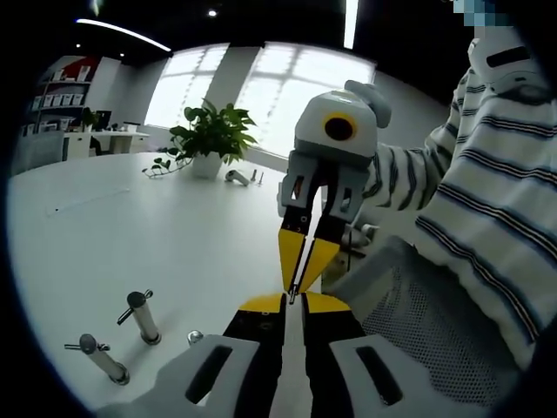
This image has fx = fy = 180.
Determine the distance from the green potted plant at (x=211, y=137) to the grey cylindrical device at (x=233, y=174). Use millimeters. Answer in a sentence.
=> The estimated distance from the grey cylindrical device at (x=233, y=174) to the green potted plant at (x=211, y=137) is 227 mm.
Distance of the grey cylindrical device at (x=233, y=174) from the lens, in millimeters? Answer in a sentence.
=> From the viewpoint of this photo, the grey cylindrical device at (x=233, y=174) is 851 mm away.
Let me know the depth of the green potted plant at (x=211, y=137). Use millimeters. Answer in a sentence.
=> Judging by eye, the green potted plant at (x=211, y=137) is 673 mm from the camera.
